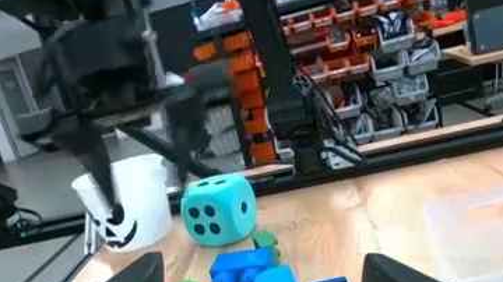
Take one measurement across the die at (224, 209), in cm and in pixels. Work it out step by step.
Real span ≈ 10.7 cm
Endpoints: (183, 220), (256, 201)
Apparent span = √((256 − 183)² + (220 − 201)²) = 75 px
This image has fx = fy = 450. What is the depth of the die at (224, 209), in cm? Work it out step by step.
Depth = focal length × real span ÷ apparent span = 450 × 10.7 ÷ 75 = 64.2 cm
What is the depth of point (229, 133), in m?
3.036
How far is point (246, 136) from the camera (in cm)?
288.7
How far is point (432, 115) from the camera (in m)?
2.191
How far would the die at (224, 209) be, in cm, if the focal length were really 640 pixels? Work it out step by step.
Depth = focal length × real span ÷ apparent span = 640 × 10.7 ÷ 75 = 91.3 cm
